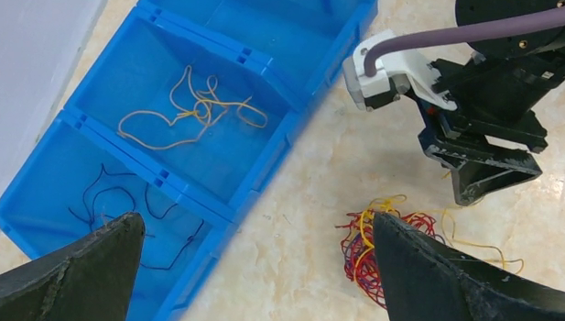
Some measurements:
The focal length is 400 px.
### Give me the range from the camera to the point at (345, 237). [centimetres] Digits only.
44.3

### How far away does the point at (442, 118) sit from the point where this was shot? [centimetres] Digits only.
29.3

### Can you measure the point at (256, 140) to the point at (488, 205)? [centimetres] Digits only.
26.8

### What's the depth to the point at (531, 299)? [centimetres] Digits only.
7.4

